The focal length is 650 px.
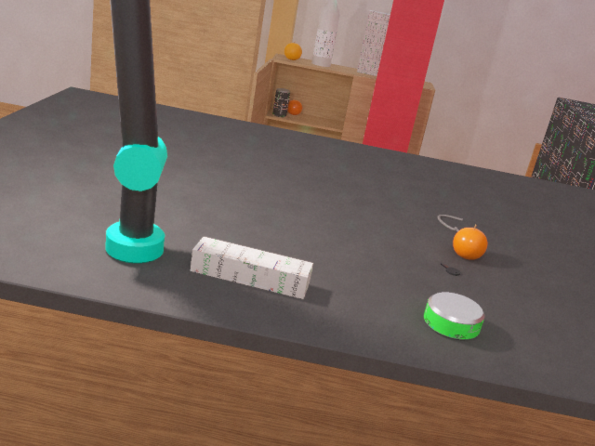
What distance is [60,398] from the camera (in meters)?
1.871

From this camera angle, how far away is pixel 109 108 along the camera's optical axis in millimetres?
1709

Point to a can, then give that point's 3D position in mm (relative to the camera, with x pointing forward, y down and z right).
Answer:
(454,316), at (940, 135, 226)

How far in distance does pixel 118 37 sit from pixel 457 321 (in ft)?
2.007

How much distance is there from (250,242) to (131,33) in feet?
1.340

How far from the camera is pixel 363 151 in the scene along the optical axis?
1.737 m

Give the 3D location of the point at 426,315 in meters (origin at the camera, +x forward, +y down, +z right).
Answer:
(0.974, 0.138, 0.192)

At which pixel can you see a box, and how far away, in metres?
[251,267], 0.979 metres

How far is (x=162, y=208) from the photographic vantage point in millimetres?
1195

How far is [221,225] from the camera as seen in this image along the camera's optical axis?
1.172 metres

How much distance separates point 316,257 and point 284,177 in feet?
1.232

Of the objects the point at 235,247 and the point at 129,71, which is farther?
the point at 235,247

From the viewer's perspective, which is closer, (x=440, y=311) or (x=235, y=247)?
(x=440, y=311)

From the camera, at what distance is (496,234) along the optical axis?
1356 millimetres

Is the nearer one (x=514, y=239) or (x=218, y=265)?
(x=218, y=265)

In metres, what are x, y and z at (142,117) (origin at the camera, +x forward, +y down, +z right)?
(0.921, -0.148, -0.217)

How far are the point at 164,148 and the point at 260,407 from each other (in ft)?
3.923

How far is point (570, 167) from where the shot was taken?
2481mm

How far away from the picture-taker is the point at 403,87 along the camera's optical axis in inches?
108.14
